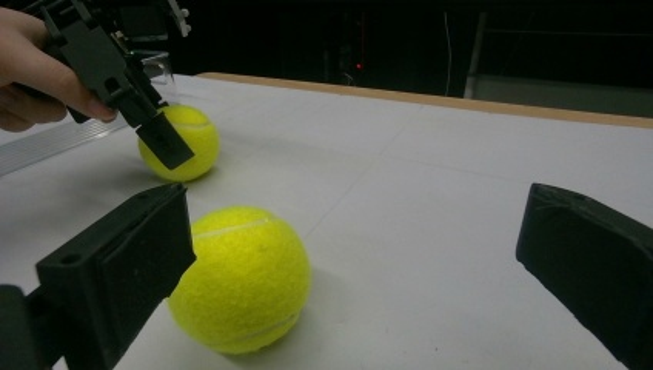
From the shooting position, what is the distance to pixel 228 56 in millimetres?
1361

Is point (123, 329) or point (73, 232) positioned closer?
point (123, 329)

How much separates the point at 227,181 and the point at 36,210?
157 mm

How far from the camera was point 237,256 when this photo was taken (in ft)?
0.435

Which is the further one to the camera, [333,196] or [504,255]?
[333,196]

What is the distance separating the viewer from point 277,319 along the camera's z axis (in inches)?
5.42

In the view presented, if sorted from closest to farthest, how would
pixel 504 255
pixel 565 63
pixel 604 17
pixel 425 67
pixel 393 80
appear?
1. pixel 504 255
2. pixel 604 17
3. pixel 565 63
4. pixel 425 67
5. pixel 393 80

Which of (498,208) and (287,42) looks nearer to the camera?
(498,208)

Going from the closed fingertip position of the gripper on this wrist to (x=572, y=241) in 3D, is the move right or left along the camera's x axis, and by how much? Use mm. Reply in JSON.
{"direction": "right", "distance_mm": 46}

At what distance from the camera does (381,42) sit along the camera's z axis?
174.8 cm

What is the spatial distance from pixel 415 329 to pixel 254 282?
89 mm

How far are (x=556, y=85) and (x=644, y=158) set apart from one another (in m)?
1.305

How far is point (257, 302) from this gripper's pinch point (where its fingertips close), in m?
0.055

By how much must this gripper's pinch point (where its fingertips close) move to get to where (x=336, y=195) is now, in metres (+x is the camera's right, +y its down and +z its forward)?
(0.000, -0.001, 0.159)

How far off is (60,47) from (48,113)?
0.175 ft

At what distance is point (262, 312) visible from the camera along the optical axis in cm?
13.2

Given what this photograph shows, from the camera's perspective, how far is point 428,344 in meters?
0.161

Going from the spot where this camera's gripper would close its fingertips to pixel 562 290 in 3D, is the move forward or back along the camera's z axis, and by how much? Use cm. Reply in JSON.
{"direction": "back", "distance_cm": 3.4}

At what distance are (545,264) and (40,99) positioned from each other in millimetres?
316

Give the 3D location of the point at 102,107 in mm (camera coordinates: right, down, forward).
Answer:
(-157, -56, 234)

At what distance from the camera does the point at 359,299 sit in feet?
0.607

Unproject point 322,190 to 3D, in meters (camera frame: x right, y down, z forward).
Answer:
(-0.002, 0.004, 0.278)

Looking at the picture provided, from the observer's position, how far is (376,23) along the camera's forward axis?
1.728 m

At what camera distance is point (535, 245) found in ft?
0.277

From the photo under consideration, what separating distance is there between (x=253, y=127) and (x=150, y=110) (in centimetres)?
18.6

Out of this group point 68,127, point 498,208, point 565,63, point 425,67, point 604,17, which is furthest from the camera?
point 425,67

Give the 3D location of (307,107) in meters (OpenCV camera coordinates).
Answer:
(-0.024, -0.106, 0.449)
